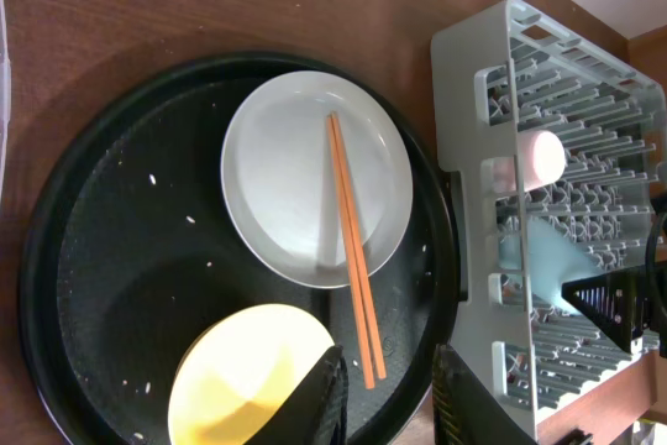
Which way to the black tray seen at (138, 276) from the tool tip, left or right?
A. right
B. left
B
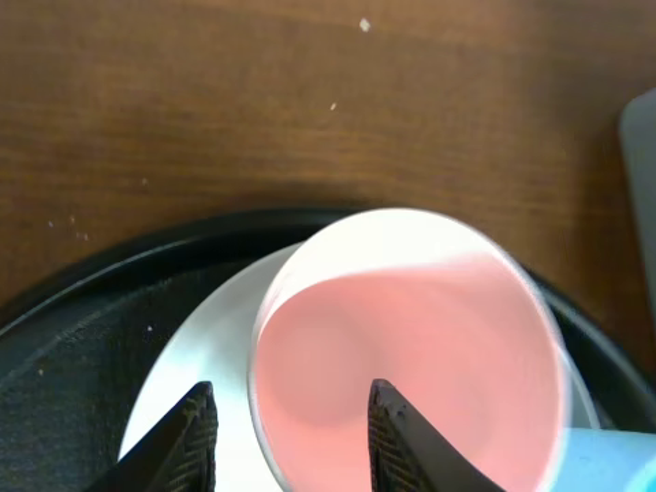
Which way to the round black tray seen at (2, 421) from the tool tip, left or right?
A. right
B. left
B
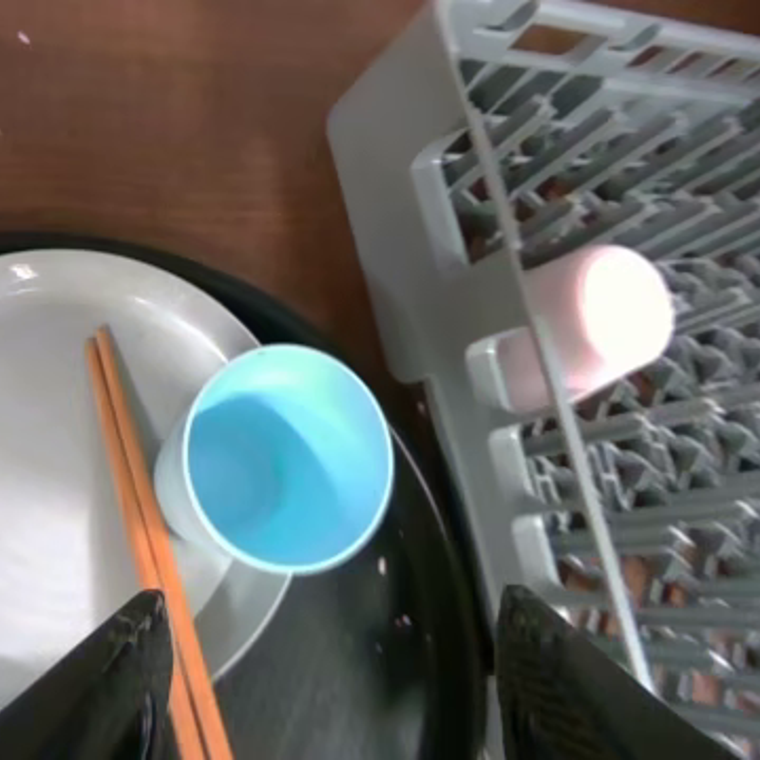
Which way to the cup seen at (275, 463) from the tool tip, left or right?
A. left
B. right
A
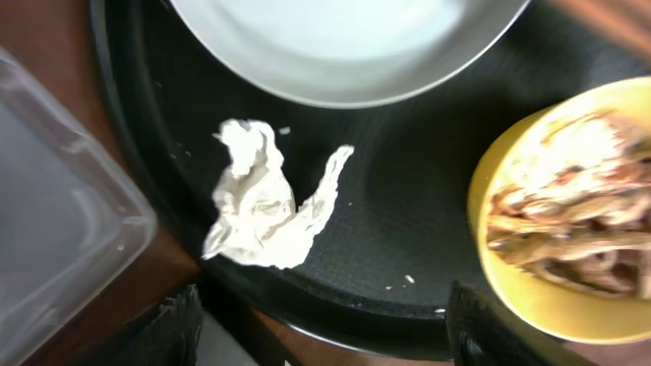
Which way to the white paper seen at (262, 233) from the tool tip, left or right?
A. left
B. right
A
